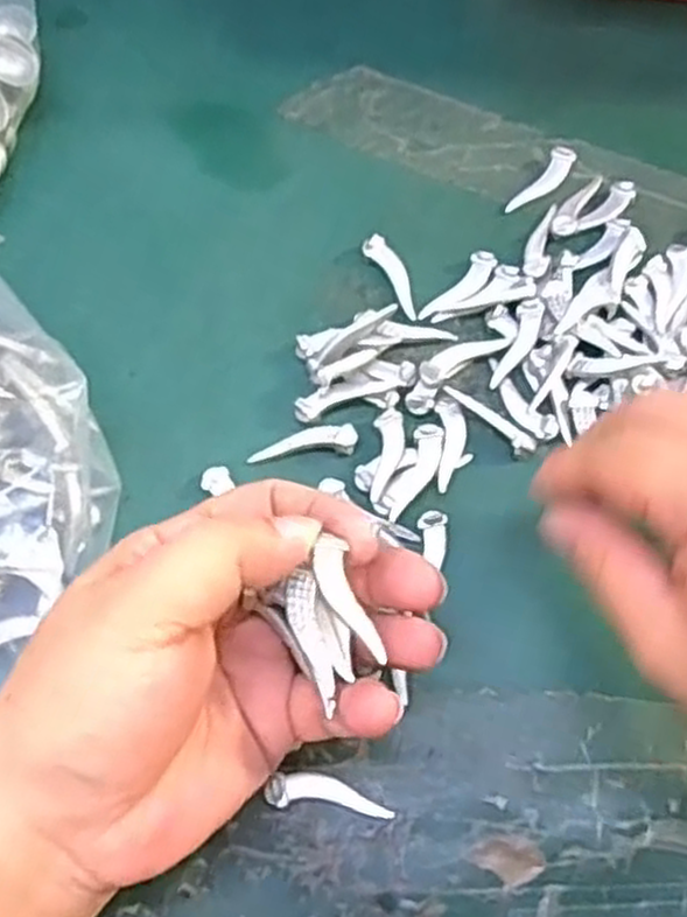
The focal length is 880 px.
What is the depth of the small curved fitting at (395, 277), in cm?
34.6
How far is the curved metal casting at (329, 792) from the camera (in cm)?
27.1
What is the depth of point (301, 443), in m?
0.314
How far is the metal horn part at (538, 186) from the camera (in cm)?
36.7
